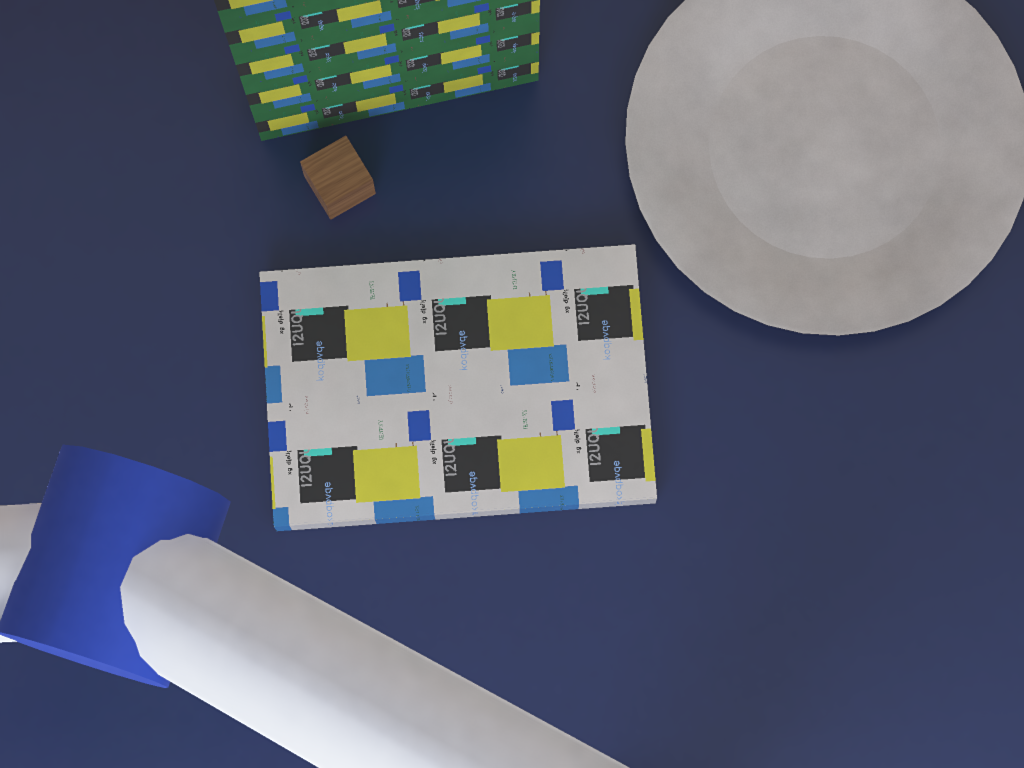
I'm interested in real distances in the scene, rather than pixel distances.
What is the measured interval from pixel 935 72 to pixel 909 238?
4.54 inches

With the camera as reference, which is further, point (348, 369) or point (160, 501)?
point (348, 369)

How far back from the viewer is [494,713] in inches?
46.44

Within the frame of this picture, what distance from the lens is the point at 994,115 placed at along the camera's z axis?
171.9 cm

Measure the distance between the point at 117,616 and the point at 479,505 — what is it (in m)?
0.448

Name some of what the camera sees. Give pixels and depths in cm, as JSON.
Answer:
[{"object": "plate", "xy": [827, 155], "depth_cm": 172.7}]

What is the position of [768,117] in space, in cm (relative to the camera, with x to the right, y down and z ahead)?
(17.0, -17.7, 173.2)

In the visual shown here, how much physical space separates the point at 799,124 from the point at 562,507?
30.3 cm

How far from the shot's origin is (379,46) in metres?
1.605

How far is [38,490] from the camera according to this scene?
5.539 ft

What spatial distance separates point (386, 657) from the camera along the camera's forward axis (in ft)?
3.952

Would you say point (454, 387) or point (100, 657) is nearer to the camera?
point (100, 657)

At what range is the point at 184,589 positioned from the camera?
4.065ft

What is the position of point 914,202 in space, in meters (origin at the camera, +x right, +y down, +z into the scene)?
(0.265, -0.120, 1.720)

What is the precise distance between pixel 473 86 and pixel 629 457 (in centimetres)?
26.9

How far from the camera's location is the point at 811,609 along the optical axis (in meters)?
1.670

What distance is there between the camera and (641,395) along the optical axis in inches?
66.05
